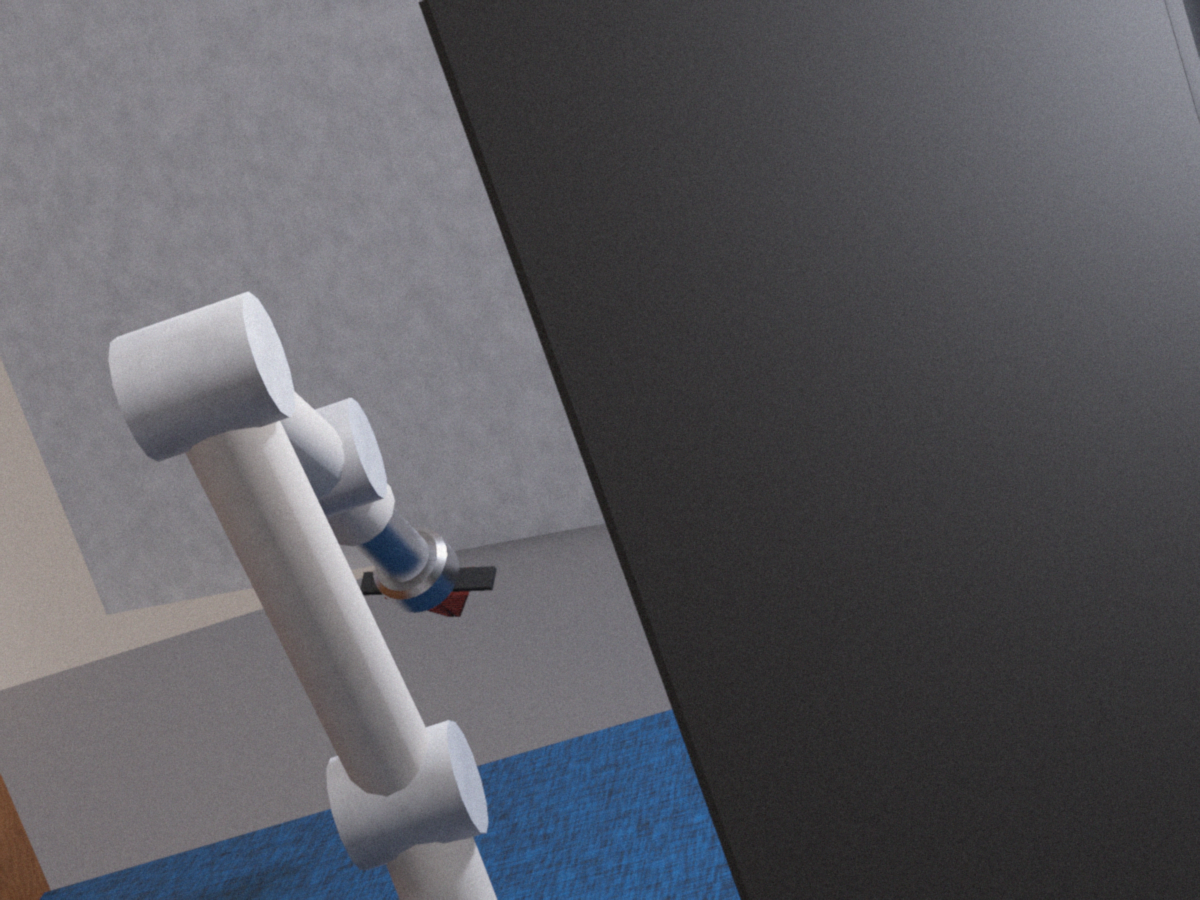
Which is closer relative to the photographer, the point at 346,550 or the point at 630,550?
the point at 630,550

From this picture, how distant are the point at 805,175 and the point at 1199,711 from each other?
0.248m

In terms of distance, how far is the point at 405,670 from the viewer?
5.014 metres

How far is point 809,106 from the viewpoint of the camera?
2.650ft

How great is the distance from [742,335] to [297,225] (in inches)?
199.94

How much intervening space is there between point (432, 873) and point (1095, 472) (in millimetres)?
721

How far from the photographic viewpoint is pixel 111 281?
244.37 inches

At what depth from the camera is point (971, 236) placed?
31.67 inches

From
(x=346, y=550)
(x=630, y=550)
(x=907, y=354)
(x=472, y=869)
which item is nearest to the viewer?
(x=907, y=354)

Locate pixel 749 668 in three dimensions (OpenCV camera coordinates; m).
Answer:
(0.059, 0.087, 0.886)

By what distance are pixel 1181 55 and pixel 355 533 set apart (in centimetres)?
96.8

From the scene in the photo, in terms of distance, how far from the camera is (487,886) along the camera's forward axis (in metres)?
1.450

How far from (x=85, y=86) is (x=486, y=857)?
15.293ft

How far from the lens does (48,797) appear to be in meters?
5.018

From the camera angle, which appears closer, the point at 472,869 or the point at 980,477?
the point at 980,477

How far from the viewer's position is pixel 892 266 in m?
0.817

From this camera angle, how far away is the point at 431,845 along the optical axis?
142.2 cm

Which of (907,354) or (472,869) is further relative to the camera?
(472,869)

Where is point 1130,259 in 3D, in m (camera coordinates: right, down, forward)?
(0.188, -0.067, 0.789)

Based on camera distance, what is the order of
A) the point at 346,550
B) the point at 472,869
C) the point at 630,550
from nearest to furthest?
the point at 630,550 < the point at 472,869 < the point at 346,550

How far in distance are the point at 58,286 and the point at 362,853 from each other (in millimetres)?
5136

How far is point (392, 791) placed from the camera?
4.612 ft

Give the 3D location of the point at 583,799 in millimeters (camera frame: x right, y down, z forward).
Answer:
(-13, 276, 1763)
